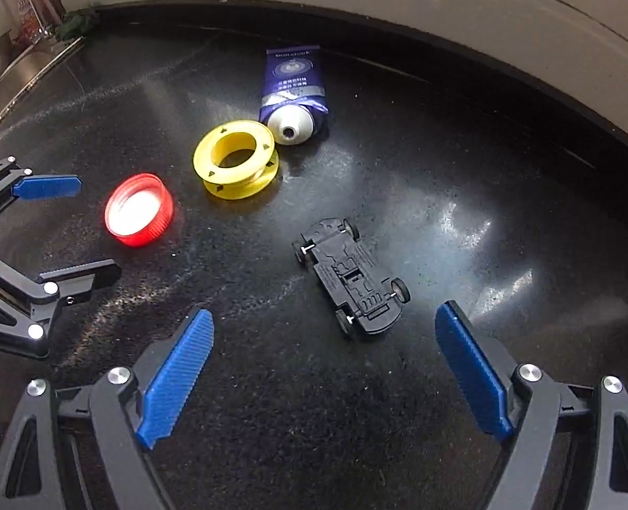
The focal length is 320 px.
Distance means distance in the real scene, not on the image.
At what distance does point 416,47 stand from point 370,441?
11.14 inches

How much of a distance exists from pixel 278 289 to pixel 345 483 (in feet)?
0.372

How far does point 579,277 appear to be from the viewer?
0.523ft

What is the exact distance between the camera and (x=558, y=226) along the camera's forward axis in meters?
0.175

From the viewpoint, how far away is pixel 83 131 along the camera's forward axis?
26.6 cm

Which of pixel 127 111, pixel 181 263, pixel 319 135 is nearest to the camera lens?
pixel 181 263

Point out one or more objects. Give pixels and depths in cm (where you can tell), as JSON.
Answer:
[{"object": "red lid", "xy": [139, 217], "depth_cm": 19.9}, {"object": "car", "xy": [351, 282], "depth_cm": 16.1}, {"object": "tap", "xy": [34, 9]}]

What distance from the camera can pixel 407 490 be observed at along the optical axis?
12.7 cm

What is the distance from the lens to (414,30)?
0.215 meters

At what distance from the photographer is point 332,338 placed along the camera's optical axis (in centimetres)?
16.5

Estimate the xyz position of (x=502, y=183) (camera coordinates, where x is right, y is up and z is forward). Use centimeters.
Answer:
(13.1, 4.8, 19.3)

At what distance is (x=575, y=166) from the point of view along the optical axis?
0.633 ft

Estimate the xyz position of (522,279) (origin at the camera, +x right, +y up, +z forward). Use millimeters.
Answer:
(126, -18, 165)

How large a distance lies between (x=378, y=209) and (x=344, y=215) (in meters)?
0.021

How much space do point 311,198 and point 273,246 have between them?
3.9 cm

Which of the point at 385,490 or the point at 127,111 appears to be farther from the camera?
the point at 127,111

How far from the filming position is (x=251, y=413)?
15.2 centimetres
